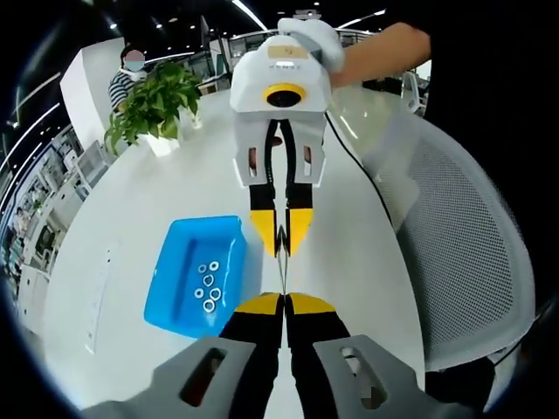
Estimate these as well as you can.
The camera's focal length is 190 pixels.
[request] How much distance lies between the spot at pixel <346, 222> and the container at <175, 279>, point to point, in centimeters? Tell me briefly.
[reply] From the spot at pixel <346, 222> to the container at <175, 279> it is 28.5cm.
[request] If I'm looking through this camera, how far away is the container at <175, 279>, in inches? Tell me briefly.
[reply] The container at <175, 279> appears at a camera distance of 9.2in.
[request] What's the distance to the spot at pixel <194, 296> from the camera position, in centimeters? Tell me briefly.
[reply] The spot at pixel <194, 296> has a depth from the camera of 22.4cm.
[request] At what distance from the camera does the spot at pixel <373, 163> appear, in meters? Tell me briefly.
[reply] The spot at pixel <373, 163> lies at roughly 0.368m from the camera.
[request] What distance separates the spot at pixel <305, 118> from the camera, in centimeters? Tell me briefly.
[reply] The camera sees the spot at pixel <305, 118> at a depth of 14.7cm.
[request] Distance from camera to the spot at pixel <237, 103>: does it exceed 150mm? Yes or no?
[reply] No.
